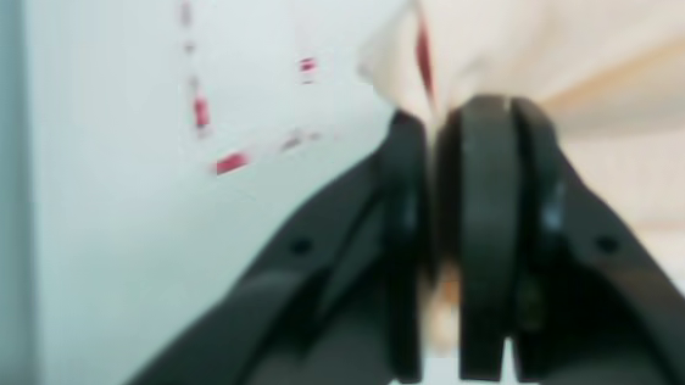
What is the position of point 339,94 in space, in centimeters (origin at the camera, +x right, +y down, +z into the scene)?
(0.0, -5.0, 34.0)

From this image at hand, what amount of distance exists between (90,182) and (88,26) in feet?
0.357

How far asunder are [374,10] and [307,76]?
0.050 metres

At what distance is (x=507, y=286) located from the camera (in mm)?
91

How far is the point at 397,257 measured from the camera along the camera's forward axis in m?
0.091

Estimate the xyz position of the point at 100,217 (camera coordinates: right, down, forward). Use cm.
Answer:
(-14.5, 1.5, 44.3)

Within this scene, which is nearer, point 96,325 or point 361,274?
point 361,274

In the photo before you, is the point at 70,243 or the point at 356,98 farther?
the point at 70,243

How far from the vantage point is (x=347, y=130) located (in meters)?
0.334

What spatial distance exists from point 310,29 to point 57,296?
0.789 feet

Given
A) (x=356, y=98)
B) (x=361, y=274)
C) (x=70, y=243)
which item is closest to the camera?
(x=361, y=274)

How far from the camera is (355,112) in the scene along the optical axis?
33.3 cm

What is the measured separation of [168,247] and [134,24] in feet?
0.496

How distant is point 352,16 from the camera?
340 millimetres

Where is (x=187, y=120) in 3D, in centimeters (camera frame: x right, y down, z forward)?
(-8.7, -4.2, 40.5)

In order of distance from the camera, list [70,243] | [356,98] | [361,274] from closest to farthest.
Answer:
[361,274] → [356,98] → [70,243]

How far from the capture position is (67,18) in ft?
1.634

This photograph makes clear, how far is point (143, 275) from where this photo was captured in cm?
40.7

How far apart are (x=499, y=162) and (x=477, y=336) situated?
0.026 m

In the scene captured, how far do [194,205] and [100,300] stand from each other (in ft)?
0.298

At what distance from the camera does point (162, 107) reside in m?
0.421

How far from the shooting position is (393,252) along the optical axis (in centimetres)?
9.1
